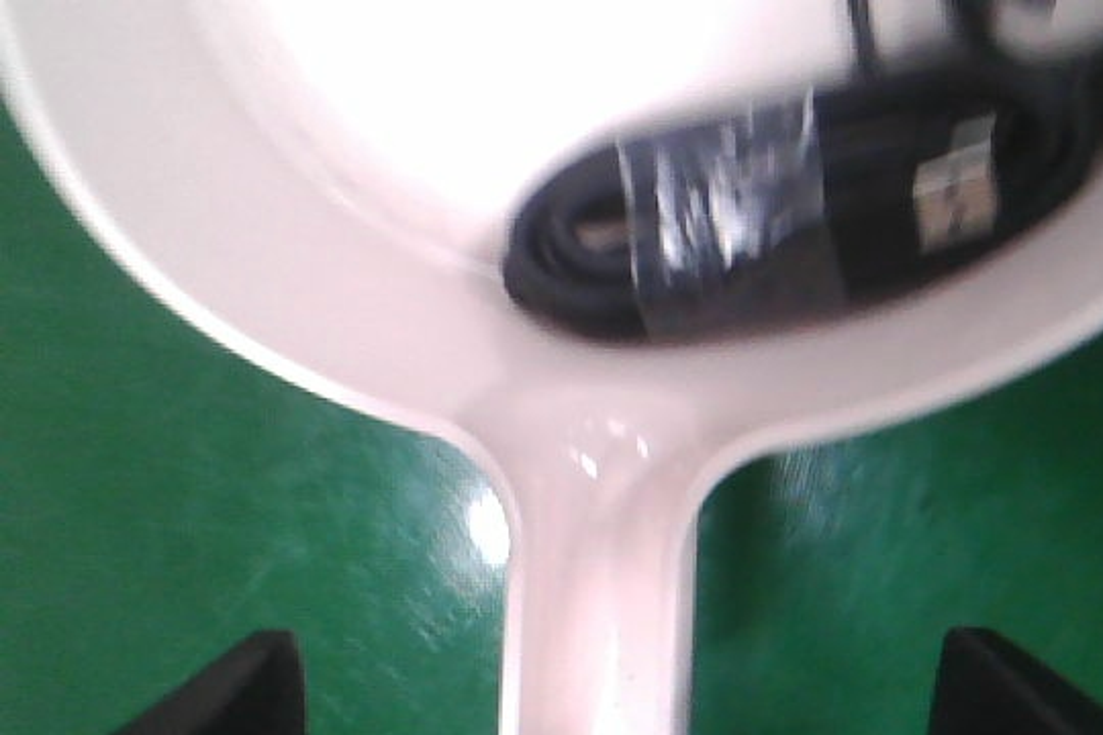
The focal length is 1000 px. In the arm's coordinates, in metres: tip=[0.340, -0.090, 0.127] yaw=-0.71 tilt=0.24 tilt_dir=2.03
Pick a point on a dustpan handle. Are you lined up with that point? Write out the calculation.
Dustpan handle: at (595, 695)
Going straight down, the gripper lands at: (672, 583)
Offset right in the image ~ -0.012 m
Offset up in the image ~ -0.020 m
Image right, in the arm's axes = (cos(yaw), sin(yaw)) = (cos(-0.71), sin(-0.71)) = (0.758, -0.652)
Image up, in the arm's axes = (-sin(yaw), cos(yaw)) = (0.652, 0.758)
Move = offset right * image right + offset up * image up = -0.012 * (0.758, -0.652) + (-0.020) * (0.652, 0.758) = (-0.022, -0.007) m
Target = tip + move = (0.340, -0.090) + (-0.022, -0.007) = (0.318, -0.097) m
Distance to move = sqrt((-0.022)**2 + (-0.007)**2) = 0.023 m
Lined up (within 0.02 m)? 0.023 >= 0.02, so no
